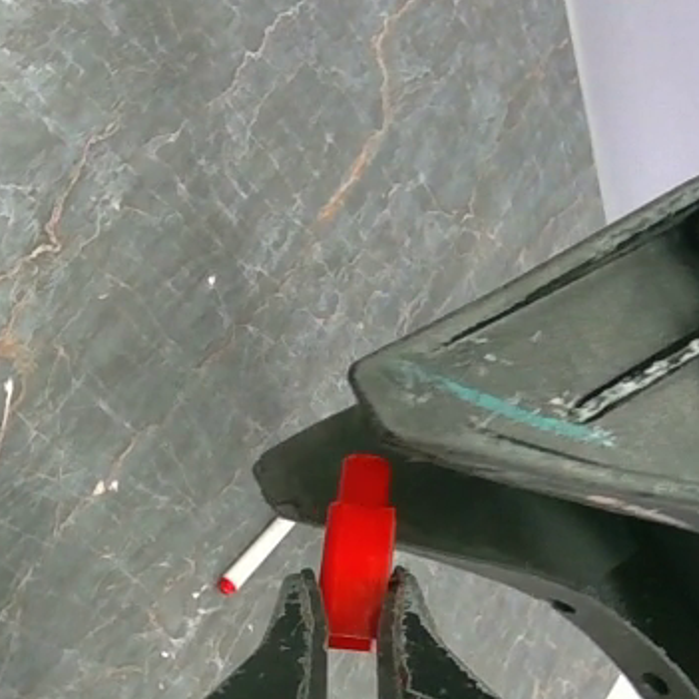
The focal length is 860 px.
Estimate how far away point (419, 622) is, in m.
0.109
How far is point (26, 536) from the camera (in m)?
0.355
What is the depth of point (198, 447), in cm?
41.3
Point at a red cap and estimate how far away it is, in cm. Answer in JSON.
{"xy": [355, 570], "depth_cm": 13.1}
